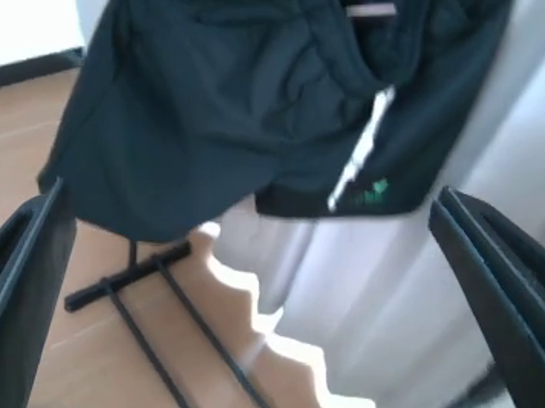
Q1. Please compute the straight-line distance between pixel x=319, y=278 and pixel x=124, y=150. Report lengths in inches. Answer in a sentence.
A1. The distance from pixel x=319, y=278 to pixel x=124, y=150 is 25.8 inches.

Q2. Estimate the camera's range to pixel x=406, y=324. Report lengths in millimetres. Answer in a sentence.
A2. The camera sees pixel x=406, y=324 at a depth of 1001 millimetres.

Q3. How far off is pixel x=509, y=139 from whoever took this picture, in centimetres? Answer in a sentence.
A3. Pixel x=509, y=139 lies at roughly 68.1 centimetres from the camera.

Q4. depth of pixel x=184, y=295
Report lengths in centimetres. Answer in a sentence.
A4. Measured from the camera, pixel x=184, y=295 is 137.6 centimetres away.

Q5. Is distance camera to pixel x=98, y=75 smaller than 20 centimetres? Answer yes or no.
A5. No.

